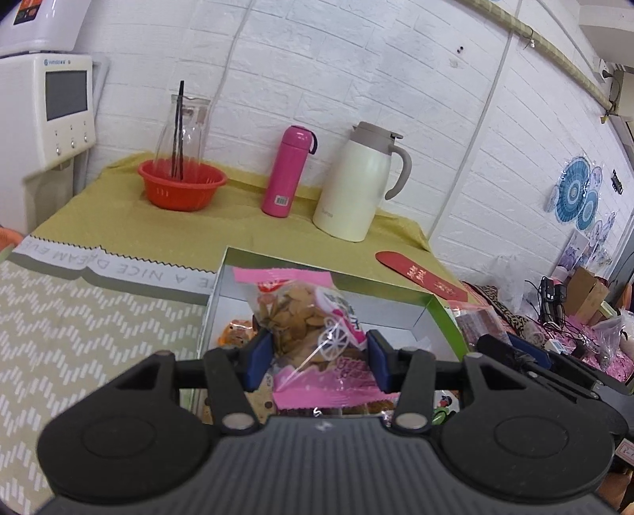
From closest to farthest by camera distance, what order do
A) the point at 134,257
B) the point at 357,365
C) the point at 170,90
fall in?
the point at 357,365 < the point at 134,257 < the point at 170,90

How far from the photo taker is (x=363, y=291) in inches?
14.42

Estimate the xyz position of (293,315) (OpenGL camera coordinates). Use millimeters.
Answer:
(-16, -25, -140)

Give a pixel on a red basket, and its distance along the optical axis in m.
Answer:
(182, 184), 0.446 m

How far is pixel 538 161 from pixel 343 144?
2.421 feet

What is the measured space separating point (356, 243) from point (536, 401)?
2.016 ft

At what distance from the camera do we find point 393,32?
53.3cm

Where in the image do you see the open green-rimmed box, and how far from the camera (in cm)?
[439, 313], 36.9 cm

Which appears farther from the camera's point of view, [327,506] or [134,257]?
[134,257]

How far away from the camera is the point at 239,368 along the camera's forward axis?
98 mm

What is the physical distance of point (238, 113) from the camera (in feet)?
1.874

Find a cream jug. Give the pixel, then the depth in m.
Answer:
(361, 186), 0.609 m

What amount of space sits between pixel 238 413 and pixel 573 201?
147.6 cm

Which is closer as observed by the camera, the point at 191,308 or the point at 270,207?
the point at 191,308

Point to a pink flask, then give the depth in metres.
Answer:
(287, 172), 0.597 metres

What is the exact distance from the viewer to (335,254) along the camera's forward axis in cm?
57.6

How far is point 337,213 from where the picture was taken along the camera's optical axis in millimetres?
636

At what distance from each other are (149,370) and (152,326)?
219 millimetres

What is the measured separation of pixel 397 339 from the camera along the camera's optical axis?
38.9 cm

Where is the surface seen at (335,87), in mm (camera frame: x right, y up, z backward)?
(20, 402, -588)

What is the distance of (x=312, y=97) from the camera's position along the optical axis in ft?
1.935
